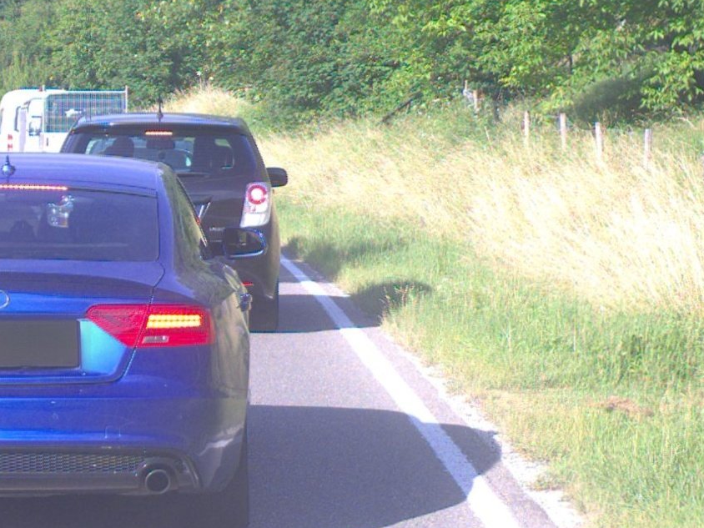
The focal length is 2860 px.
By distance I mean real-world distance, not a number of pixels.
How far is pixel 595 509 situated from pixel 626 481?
76 cm

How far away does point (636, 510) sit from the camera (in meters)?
11.2

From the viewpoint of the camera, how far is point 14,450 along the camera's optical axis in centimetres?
940

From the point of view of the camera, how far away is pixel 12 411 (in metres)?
9.26

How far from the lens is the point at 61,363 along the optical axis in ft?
31.4

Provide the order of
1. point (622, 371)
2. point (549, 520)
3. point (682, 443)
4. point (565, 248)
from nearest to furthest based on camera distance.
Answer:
point (549, 520) < point (682, 443) < point (622, 371) < point (565, 248)

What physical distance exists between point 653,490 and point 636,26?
34.5 meters

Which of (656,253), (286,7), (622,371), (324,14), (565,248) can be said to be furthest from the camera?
(286,7)

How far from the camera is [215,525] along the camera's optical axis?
10.1 m

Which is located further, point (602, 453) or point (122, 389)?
point (602, 453)

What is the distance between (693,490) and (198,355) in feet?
8.33

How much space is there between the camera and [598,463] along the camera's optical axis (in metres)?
12.9

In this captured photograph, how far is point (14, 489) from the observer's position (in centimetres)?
936

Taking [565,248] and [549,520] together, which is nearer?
[549,520]

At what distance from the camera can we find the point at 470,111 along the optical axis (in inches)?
2241

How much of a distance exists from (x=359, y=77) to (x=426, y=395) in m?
57.3

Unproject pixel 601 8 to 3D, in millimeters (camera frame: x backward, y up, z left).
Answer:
(-45353, 4013, -3956)

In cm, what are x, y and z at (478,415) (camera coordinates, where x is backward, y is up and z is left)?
(-1521, -80, -67)

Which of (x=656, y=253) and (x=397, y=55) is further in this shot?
(x=397, y=55)

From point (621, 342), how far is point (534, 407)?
93.4 inches

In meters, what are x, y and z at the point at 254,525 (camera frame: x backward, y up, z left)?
(-10.20, -0.92, 0.35)

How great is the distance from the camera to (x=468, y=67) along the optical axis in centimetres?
6092

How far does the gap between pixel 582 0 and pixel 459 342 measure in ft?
90.6
